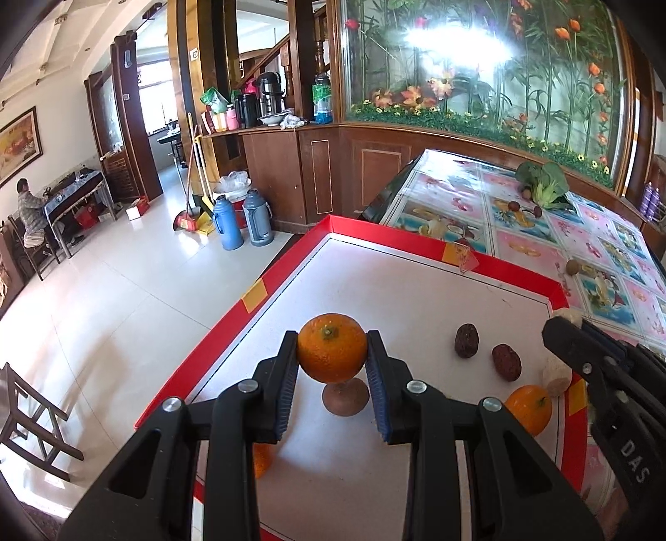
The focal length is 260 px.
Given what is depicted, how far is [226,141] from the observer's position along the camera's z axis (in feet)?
5.53

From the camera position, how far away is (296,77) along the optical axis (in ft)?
3.80

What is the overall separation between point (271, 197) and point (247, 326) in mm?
1562

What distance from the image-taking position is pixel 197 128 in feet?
4.90

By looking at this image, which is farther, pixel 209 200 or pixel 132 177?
pixel 132 177

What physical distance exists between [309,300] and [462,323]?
0.13m

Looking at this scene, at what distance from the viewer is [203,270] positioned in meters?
1.48

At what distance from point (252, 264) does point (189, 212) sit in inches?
37.91

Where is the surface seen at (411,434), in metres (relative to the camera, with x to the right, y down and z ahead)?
(0.025, 0.049, 0.065)

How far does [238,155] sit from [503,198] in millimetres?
1968

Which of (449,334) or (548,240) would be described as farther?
(548,240)

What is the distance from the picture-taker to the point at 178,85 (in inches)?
52.37

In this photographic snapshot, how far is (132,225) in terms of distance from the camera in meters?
2.14

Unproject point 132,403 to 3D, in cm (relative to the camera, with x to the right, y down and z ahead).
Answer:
(-87.7, 57.4, 77.5)

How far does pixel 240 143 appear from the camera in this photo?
1698 mm

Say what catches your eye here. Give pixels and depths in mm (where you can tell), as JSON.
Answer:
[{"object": "seated person", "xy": [31, 213]}, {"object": "tiled floor", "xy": [103, 299]}, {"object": "orange tangerine", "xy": [333, 347], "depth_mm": 103}, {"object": "brown round fruit", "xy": [346, 400], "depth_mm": 127}]

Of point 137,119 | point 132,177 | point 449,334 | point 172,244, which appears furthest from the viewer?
point 132,177

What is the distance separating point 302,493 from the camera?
100mm
